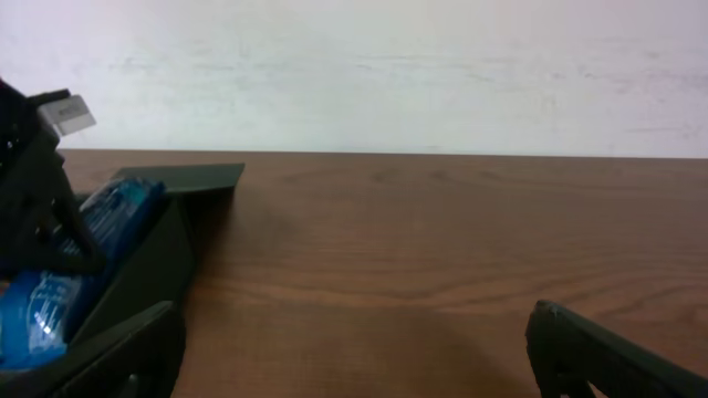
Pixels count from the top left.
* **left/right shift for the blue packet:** Left: 7.2 inches
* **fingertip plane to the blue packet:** 3.8 inches
